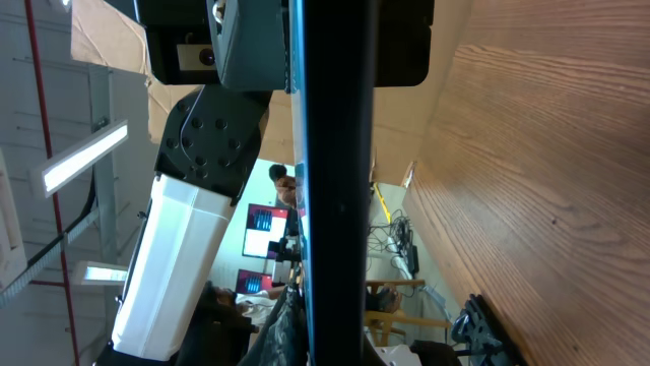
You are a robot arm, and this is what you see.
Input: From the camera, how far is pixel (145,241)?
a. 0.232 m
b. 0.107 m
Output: a. 0.232 m
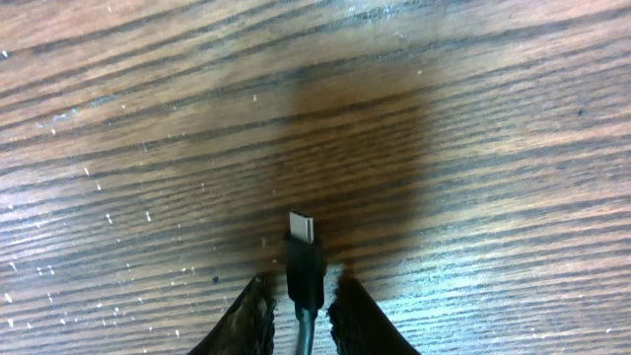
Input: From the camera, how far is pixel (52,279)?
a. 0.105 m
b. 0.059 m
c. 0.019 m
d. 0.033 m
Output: a. 0.105 m
